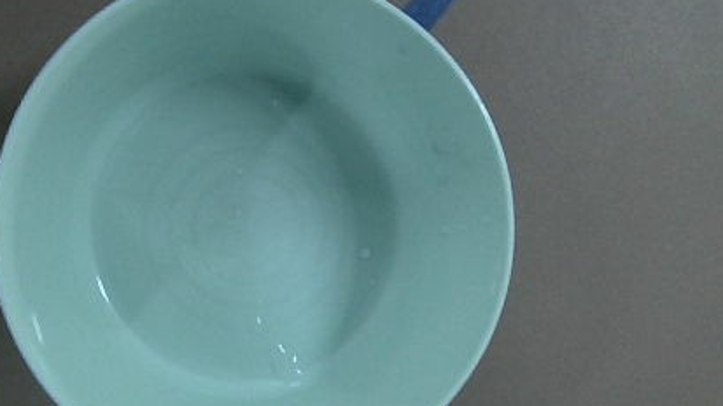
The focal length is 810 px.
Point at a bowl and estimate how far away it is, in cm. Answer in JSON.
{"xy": [251, 221], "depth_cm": 22.5}
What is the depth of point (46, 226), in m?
0.20
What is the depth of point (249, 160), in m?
0.22
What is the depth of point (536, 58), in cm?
24.1
